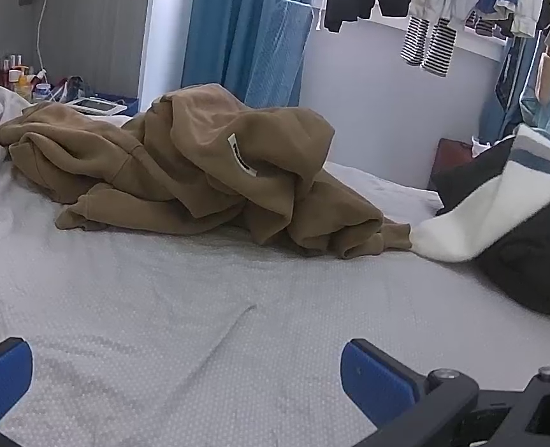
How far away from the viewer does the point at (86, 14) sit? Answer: About 156.7 cm.
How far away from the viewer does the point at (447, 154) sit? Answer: About 253.6 cm.
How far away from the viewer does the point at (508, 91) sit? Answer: About 182.8 cm.
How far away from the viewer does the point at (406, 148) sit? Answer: About 273.8 cm.
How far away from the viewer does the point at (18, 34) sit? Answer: About 144.2 cm.
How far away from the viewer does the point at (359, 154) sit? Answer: About 276.0 cm.
